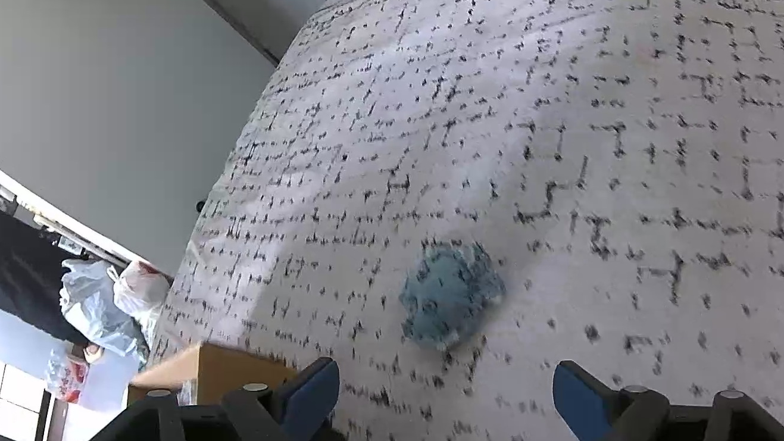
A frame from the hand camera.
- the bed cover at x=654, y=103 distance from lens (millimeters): 244
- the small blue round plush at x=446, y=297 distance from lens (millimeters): 249
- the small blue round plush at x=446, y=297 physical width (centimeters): 7
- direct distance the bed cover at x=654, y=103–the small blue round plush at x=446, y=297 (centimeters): 18
